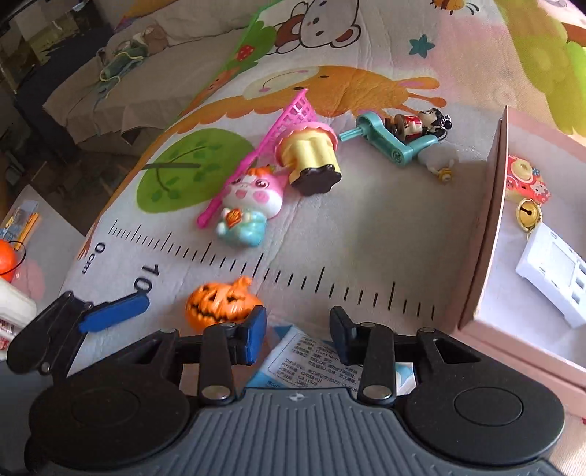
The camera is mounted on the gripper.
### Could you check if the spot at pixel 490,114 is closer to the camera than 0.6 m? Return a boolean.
True

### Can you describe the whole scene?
A black gripper reaches over a play mat printed with colourful cartoon pictures and ruler-like markings. Several small colourful toys lie on the mat, along with a blue and white packet near the gripper's fingers. An open, pale pink box on the right holds a few items.

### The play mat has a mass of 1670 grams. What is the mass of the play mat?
The play mat has a mass of 1670 grams.

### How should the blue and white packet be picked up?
Grip it gently by its sides so that it isn't crushed.

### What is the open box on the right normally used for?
Holding and storing small things.

